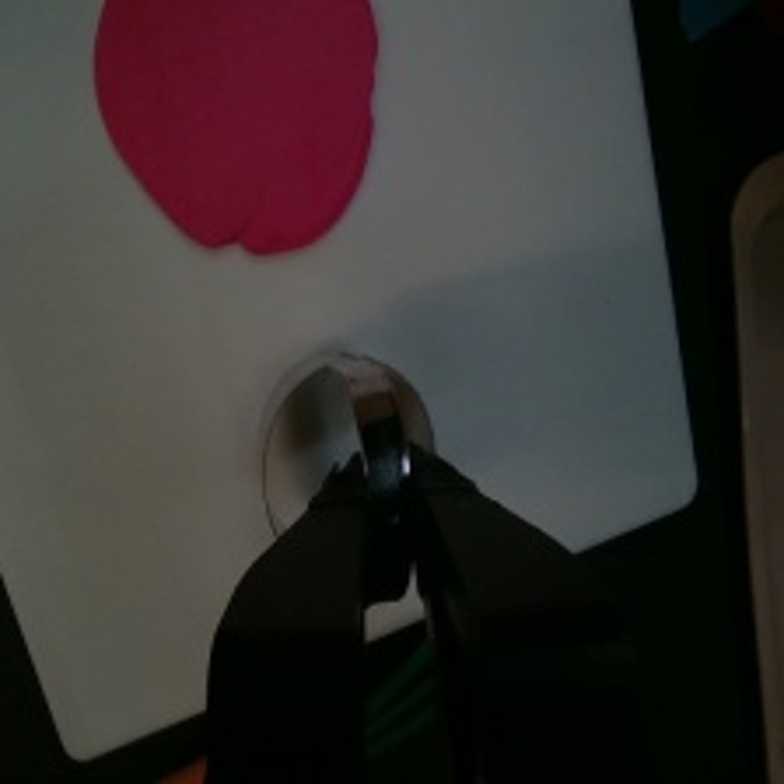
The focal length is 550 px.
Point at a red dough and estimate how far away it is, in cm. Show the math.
Position in the image: (239, 99)
Opposite edges: (103, 110), (369, 110)
Span in pixels = 369 - 103 = 266 px
Physical span ≈ 9.4 cm
Distance from the camera = focal length × physical span / span in pixels = 550 × 9.4 / 266 = 19.4 cm
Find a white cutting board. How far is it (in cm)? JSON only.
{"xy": [103, 376], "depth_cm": 19.9}
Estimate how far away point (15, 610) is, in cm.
21.0
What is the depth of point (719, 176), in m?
0.214
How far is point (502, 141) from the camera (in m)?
0.203
